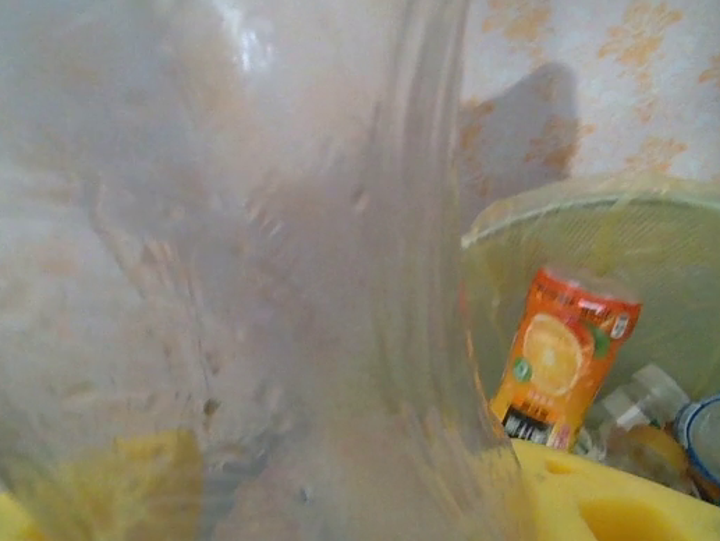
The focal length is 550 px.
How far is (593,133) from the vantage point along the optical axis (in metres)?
0.443

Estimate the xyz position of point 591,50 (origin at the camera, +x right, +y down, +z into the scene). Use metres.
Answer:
(0.168, -0.160, 0.392)

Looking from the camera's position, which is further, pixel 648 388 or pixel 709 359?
pixel 648 388

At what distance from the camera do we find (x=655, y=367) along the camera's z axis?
412mm

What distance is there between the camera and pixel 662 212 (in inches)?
12.01

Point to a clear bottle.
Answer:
(223,251)

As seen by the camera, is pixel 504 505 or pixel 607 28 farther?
pixel 607 28

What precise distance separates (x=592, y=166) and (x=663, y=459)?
240 mm

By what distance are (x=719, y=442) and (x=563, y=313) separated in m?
0.109

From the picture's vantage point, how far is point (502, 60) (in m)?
0.388

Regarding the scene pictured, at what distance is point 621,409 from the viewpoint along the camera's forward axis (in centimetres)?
41.5

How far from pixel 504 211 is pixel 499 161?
12.2 centimetres

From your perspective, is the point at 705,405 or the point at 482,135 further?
the point at 482,135

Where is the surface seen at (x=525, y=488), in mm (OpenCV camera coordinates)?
(22, 29, 73)

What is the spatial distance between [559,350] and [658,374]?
5.52 inches

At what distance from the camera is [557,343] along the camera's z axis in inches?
12.63

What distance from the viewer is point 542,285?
328mm

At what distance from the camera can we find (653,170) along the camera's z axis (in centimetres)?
47.9
